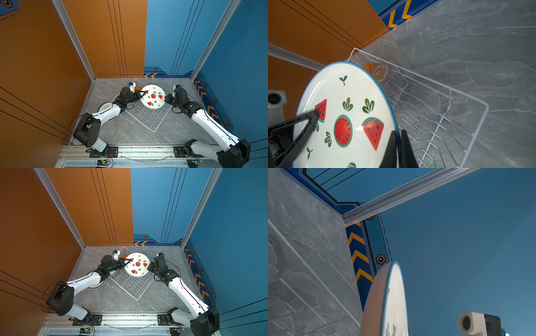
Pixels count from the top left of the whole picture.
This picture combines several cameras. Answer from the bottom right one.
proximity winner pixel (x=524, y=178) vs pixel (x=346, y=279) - pixel (x=346, y=279)
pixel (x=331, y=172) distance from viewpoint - 52.8 cm
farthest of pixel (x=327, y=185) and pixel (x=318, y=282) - pixel (x=327, y=185)
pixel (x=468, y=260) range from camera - 69.0 cm
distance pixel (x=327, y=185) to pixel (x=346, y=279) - 31.1 cm
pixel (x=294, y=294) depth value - 31.5 cm
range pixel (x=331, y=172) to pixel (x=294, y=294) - 38.2 cm
